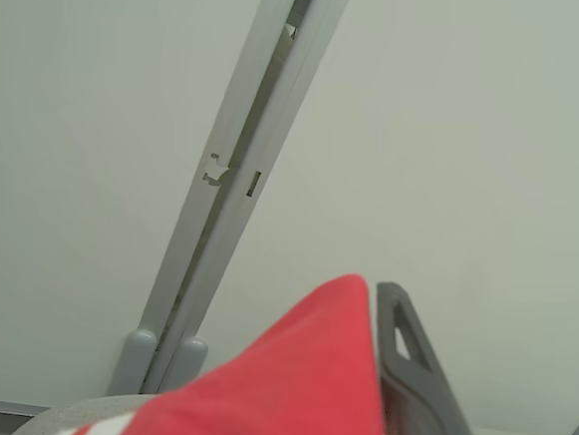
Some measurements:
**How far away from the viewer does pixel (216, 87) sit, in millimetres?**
Roughly 613 mm

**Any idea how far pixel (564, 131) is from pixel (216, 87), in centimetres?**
Roughly 49.3 cm

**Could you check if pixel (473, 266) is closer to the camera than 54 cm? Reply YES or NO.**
NO

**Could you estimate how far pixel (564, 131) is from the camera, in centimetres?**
Roughly 70.7 cm

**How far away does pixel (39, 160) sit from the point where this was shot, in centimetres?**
Roughly 59.8 cm

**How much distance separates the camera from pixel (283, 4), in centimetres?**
Roughly 59.8 cm

